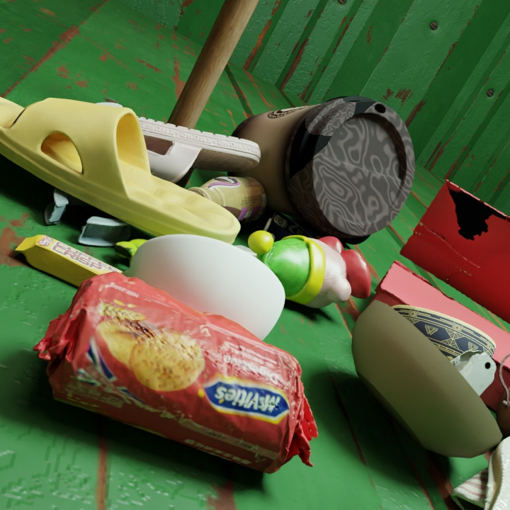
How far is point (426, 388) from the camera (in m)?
0.514
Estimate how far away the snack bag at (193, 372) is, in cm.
39.5
